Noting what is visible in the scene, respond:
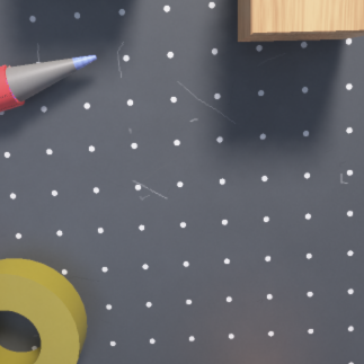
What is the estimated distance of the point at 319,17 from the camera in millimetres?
178

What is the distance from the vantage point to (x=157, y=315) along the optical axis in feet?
0.832

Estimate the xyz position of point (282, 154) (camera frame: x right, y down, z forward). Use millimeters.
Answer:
(46, -12, 236)

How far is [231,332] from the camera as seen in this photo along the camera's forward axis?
0.255 m

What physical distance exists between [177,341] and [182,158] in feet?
0.301

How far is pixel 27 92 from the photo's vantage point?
0.218 meters

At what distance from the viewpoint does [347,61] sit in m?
0.227

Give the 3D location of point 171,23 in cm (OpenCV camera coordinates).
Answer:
(-0.4, -6.9, 22.4)

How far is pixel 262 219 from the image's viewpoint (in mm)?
243

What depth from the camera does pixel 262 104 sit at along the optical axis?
231 millimetres

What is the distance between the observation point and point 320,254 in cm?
24.6

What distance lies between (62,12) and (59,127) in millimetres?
50

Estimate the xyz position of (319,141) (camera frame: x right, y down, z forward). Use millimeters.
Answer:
(62, -18, 235)

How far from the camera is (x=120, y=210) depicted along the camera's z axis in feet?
0.794
